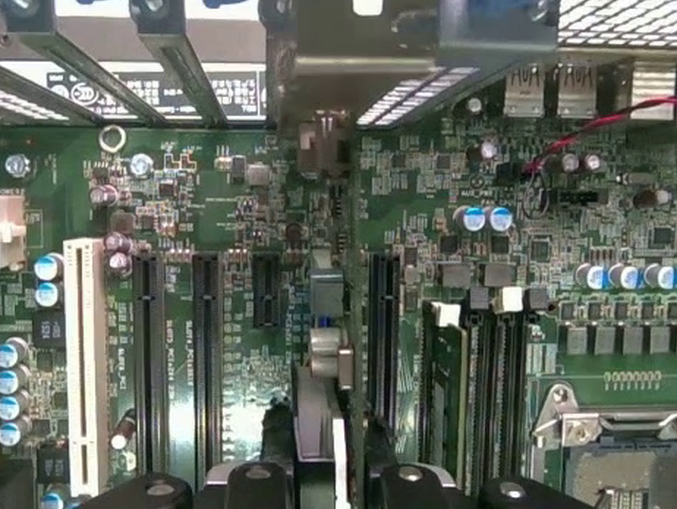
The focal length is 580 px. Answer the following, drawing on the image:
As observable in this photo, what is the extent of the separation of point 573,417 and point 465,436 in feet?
0.137

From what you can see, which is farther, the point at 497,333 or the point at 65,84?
the point at 497,333

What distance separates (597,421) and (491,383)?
0.043m

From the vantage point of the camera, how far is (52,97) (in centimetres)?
14.4

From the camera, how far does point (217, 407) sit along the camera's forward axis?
20.3 centimetres

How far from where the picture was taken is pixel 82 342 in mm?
187

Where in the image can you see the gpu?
[321,433]

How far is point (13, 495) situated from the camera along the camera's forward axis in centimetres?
18.4

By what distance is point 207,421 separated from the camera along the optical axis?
20.3 centimetres

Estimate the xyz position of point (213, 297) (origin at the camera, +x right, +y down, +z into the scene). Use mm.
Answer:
(-44, 15, 198)

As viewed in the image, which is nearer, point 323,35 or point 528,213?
point 323,35

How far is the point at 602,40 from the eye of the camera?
0.168 m

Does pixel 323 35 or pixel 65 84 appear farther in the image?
pixel 65 84

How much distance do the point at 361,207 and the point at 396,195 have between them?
0.013 meters

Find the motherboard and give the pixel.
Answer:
(211, 198)

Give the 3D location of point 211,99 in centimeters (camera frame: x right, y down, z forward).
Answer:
(-3.3, -4.1, 14.9)

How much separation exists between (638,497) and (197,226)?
0.193 m

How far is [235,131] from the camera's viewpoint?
19.7 centimetres

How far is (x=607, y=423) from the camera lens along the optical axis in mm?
220
